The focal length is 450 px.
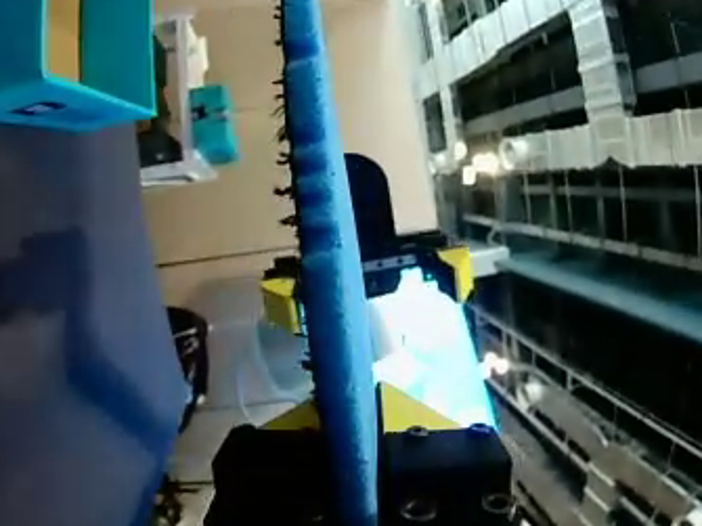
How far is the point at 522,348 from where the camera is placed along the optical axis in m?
7.123

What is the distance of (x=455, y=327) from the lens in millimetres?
2023

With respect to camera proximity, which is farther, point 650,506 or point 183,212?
point 650,506

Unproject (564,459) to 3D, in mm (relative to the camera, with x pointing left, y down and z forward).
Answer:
(-3439, 3335, 6187)

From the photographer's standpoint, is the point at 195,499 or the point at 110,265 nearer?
the point at 110,265

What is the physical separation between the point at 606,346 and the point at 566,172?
8.484 ft

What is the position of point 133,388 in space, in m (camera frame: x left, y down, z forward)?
(0.392, 0.236, 0.715)

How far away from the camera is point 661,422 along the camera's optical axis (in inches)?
177.26

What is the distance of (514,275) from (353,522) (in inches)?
296.05

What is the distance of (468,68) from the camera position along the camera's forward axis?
21.262ft

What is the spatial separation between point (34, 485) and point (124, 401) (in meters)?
0.319

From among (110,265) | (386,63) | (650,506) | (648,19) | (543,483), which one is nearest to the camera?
(110,265)

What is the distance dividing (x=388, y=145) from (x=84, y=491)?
231.2cm

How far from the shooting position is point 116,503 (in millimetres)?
525

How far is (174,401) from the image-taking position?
3.061 ft

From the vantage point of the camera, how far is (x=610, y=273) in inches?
207.20

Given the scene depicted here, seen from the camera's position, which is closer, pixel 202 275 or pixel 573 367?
pixel 202 275

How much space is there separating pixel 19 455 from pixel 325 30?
2592mm

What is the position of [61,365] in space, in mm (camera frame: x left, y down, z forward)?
(379, 145, 485)

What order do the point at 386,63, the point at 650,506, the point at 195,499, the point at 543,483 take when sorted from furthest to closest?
the point at 543,483 > the point at 650,506 > the point at 386,63 > the point at 195,499

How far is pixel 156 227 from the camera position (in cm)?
223.3

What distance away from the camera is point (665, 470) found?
4.372 meters

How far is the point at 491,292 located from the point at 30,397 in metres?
7.964
